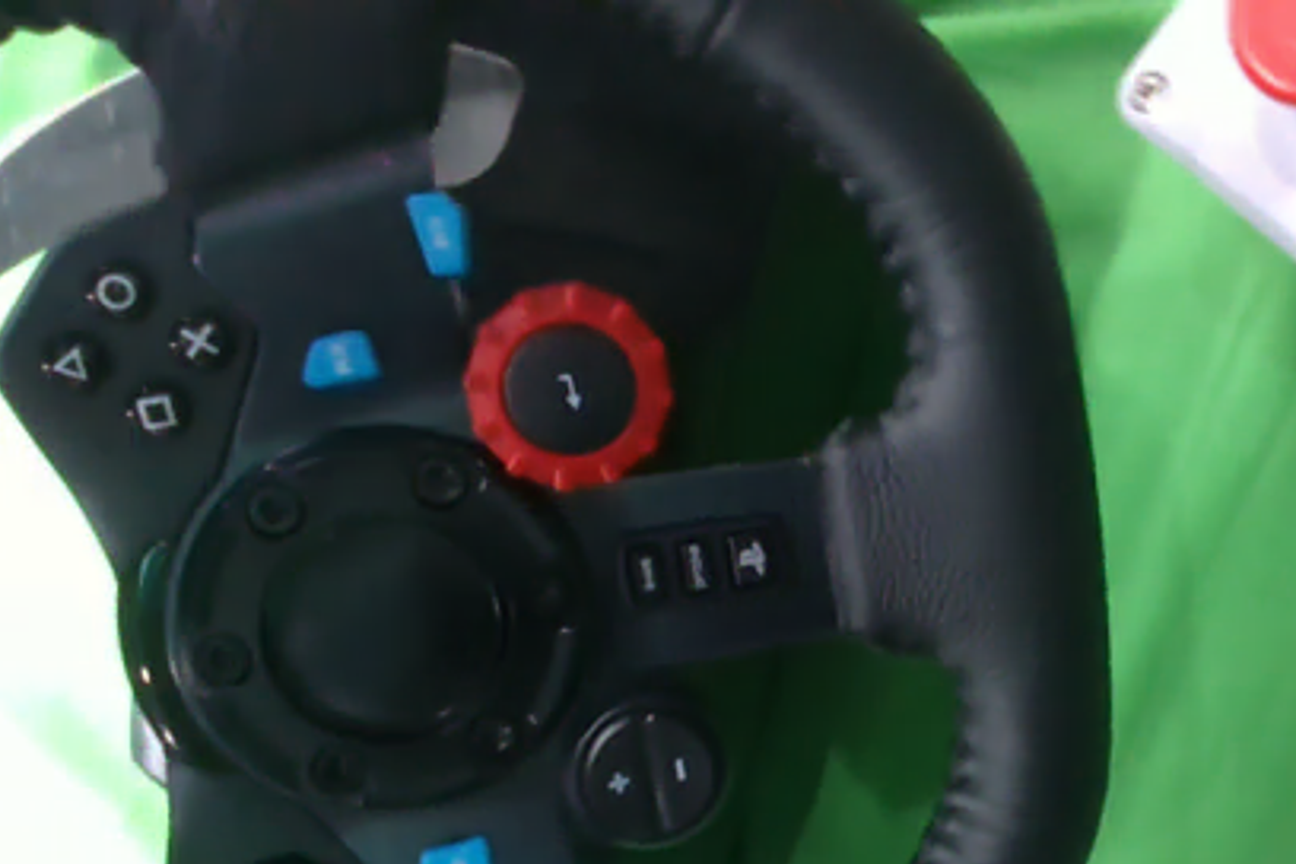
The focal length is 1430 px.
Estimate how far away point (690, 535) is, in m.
0.262
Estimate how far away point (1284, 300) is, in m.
0.328
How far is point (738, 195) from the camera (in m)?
0.314
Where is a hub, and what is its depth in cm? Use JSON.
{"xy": [379, 621], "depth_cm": 25.4}
